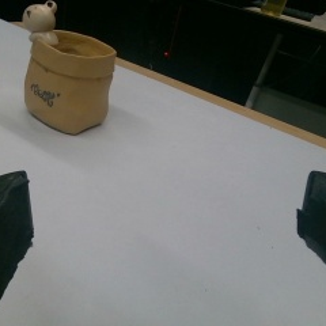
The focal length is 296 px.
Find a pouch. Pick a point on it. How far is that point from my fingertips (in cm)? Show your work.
Where the fingertips would meet: at (163, 186), depth ≈ 11.2 cm
Pouch: at (69, 82), depth ≈ 25.3 cm
Ahead = object depth - fingertip depth = 25.3 - 11.2 = 14.1 cm
Right of the fingertips ≈ -6.9 cm
Down from the fingertips ≈ -7.9 cm
Straight-line distance = √(ahead² + right² + down²) = √(14.1² + (-6.9)² + (-7.9)²) = 17.6 cm
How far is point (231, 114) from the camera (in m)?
0.41
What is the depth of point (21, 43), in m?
0.48
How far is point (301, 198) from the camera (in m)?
0.27
